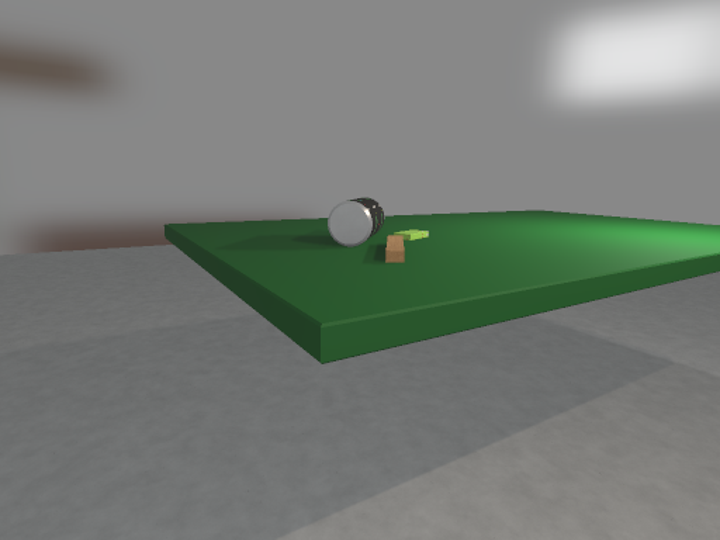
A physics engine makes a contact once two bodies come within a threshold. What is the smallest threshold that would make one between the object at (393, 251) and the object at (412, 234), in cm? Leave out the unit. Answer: 5.1
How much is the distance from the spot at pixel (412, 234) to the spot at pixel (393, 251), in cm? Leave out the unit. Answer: 19.7
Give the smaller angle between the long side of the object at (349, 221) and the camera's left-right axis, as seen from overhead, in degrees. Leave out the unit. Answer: 78
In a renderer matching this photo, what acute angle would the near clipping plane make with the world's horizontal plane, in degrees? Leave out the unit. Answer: 78
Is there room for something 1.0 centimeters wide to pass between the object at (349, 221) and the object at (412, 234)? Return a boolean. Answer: true
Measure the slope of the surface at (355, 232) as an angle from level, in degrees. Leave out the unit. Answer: 90
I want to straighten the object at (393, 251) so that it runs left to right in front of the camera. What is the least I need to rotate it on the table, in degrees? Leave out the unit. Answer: 85
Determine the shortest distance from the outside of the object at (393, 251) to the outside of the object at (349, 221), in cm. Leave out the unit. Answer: 2.1
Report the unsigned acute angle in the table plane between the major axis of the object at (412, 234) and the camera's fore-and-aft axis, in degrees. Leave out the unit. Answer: 37
